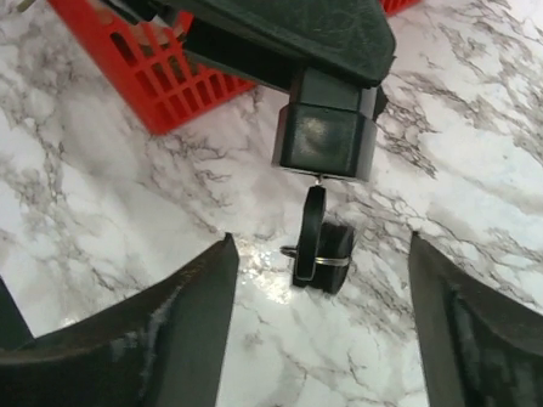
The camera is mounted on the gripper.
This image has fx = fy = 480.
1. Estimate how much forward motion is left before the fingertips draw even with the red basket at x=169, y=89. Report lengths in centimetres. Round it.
approx. 27 cm
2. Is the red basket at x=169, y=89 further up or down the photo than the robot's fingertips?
up
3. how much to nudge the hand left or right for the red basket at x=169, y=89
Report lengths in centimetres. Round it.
left: 15 cm
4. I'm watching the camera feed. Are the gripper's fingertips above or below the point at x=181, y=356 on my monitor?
above
